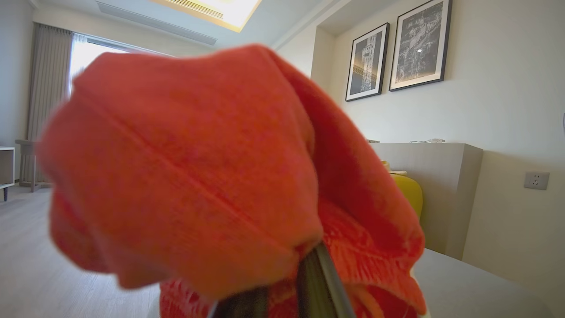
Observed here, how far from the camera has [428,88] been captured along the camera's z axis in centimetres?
153.6

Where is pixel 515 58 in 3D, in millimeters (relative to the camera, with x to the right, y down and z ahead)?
(1256, -547, 1117)

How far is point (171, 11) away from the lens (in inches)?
106.13

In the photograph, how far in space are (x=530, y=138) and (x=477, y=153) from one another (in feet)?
0.769

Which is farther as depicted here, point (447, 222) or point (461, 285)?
point (447, 222)

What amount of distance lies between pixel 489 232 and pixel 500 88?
0.792 metres

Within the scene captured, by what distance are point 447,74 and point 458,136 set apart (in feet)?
1.422

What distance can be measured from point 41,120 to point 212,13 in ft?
8.104

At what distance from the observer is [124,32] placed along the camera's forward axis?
2.966 meters

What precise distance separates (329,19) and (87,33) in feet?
10.189

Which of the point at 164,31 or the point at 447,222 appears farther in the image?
the point at 164,31

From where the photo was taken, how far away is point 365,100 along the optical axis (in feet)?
6.700

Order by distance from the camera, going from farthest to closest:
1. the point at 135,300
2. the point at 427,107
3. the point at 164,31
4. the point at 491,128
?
the point at 164,31 > the point at 427,107 > the point at 491,128 > the point at 135,300

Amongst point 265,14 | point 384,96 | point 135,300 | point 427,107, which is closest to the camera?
point 135,300

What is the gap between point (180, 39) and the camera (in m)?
3.323

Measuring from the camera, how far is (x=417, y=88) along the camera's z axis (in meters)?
1.607

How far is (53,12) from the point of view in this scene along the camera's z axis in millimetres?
2562

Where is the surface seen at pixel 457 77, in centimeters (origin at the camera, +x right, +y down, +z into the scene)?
(112.1, -53.1, 137.5)

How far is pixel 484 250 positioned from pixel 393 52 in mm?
1543

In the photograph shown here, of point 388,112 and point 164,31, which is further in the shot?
point 164,31

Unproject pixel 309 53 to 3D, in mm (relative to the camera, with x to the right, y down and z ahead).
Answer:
(313, -1212, 2482)

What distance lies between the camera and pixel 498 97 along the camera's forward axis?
3.864 feet

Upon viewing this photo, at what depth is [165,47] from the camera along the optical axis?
3221 mm
